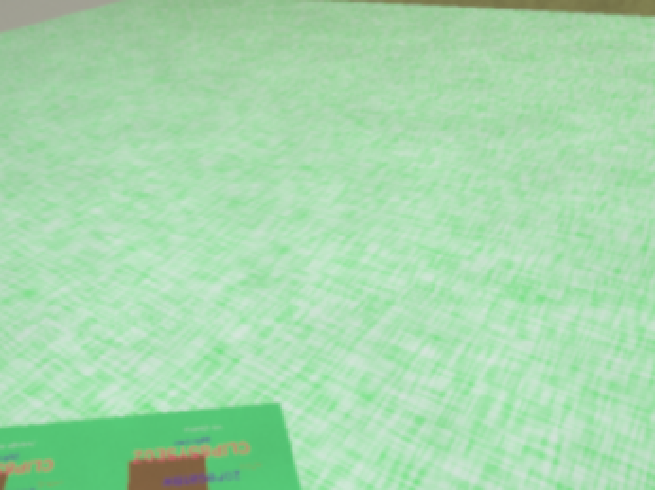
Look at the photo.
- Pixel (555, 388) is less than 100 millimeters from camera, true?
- no
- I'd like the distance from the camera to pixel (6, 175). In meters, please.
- 0.423 meters from the camera.
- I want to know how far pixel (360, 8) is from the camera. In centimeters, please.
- Looks like 98.7 centimeters.
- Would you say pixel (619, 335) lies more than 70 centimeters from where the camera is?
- no
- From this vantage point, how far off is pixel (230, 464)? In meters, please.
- Approximately 0.142 meters.
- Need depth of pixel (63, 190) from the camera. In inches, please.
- Its depth is about 15.9 inches.
